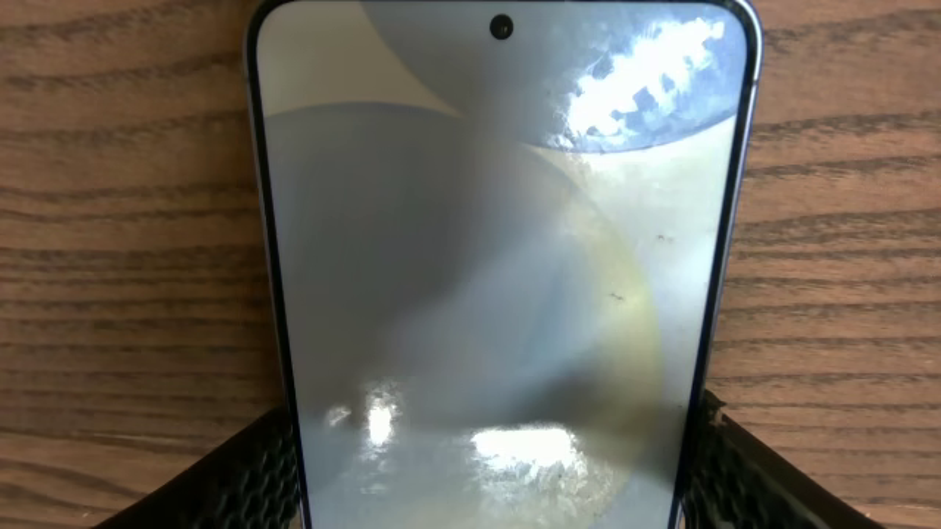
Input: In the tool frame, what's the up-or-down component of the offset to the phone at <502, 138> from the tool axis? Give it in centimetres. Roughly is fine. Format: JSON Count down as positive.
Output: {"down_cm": -6}
